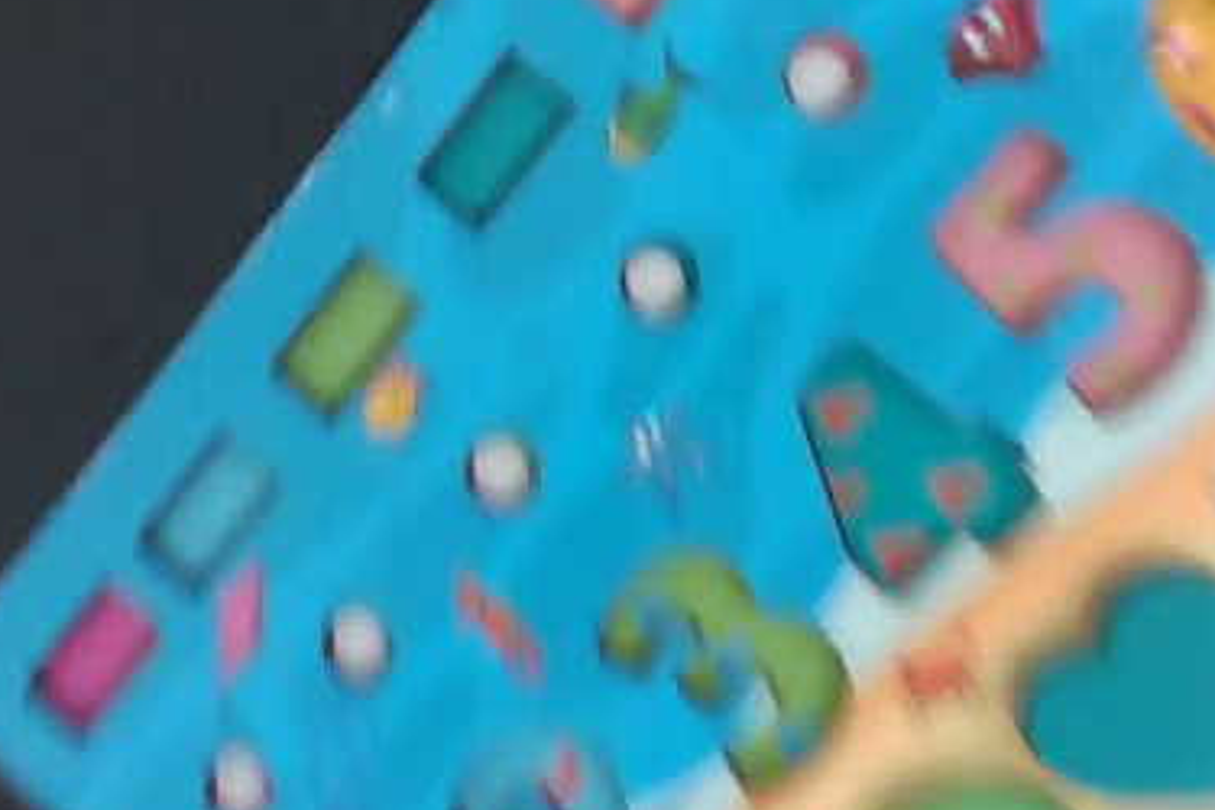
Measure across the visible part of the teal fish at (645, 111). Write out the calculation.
Real size ≈ 1.7 cm
Edges: (621, 160), (674, 53)
Size in pixels = √((674 − 621)² + (160 − 53)²) = 119 px
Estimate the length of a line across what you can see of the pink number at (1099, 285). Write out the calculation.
Real size ≈ 3.7 cm
Edges: (984, 169), (1174, 360)
Size in pixels = √((1174 − 984)² + (360 − 169)²) = 269 px
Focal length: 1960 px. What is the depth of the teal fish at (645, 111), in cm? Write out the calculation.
Depth = focal length × real size ÷ size in pixels = 1960 × 1.7 ÷ 119 = 28.0 cm
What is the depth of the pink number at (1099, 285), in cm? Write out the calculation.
Depth = focal length × real size ÷ size in pixels = 1960 × 3.7 ÷ 269 = 27.0 cm
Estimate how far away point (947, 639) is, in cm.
27.8
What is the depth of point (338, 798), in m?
0.299
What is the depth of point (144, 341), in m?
0.296
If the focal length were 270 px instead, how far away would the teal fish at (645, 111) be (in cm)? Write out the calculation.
Depth = focal length × real size ÷ size in pixels = 270 × 1.7 ÷ 119 = 3.9 cm
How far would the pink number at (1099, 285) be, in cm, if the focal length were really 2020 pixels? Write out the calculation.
Depth = focal length × real size ÷ size in pixels = 2020 × 3.7 ÷ 269 = 27.8 cm
